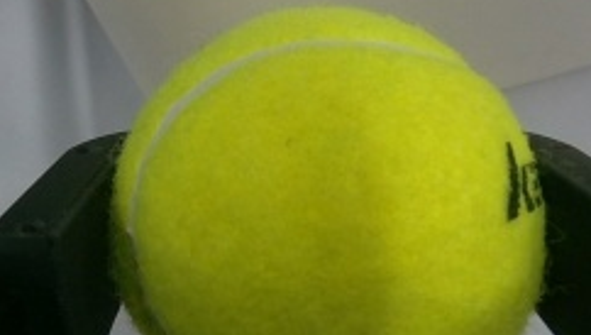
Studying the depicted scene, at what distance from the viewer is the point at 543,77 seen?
0.806ft

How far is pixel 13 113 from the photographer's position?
24.9cm

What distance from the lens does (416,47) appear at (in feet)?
0.27

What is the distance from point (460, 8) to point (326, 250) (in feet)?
0.37

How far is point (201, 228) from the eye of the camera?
2.90 inches

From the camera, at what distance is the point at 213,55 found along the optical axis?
0.08 m

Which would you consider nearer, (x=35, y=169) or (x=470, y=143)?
(x=470, y=143)

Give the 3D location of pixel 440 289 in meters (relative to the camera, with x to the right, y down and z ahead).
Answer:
(0.020, 0.017, 0.074)

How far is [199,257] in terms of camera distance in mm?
74

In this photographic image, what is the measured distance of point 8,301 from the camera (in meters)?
0.07

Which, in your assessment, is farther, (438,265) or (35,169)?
(35,169)

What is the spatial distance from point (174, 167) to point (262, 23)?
0.090 ft

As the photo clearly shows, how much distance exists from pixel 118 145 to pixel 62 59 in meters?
0.19

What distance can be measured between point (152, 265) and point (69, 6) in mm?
235

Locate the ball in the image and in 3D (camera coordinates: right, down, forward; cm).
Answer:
(328, 221), at (0.4, 0.7, 7.2)

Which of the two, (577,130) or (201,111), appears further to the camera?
(577,130)

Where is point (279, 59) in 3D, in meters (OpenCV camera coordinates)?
(-0.002, -0.016, 0.078)

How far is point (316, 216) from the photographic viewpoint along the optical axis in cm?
7.2
